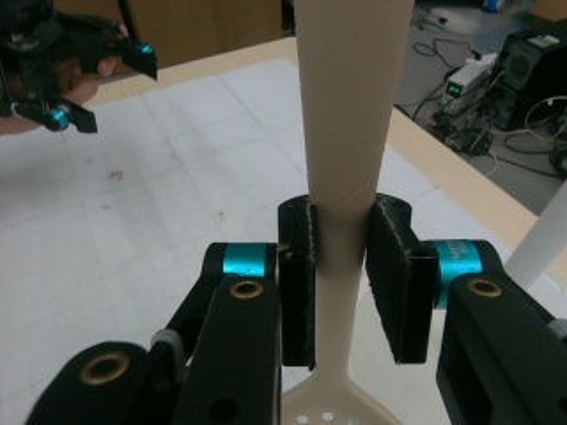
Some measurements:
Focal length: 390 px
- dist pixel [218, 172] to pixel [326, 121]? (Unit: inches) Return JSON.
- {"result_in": 16.9}
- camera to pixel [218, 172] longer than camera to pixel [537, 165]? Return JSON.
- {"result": false}
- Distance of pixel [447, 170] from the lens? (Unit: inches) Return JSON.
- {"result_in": 19.5}
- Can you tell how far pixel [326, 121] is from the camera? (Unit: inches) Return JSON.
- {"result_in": 3.0}
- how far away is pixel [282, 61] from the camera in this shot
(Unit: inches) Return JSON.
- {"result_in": 27.1}
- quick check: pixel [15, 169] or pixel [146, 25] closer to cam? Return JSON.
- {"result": "pixel [15, 169]"}
